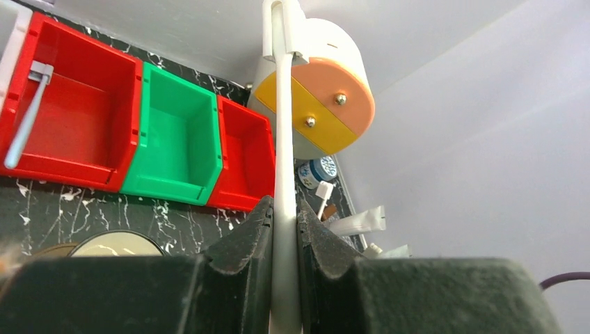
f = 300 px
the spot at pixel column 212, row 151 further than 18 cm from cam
Yep

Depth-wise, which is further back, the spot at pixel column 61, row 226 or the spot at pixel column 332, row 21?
spot at pixel column 332, row 21

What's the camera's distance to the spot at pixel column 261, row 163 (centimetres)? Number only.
55.4

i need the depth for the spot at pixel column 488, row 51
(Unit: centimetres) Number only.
71.6

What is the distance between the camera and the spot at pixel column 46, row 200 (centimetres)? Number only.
33.1

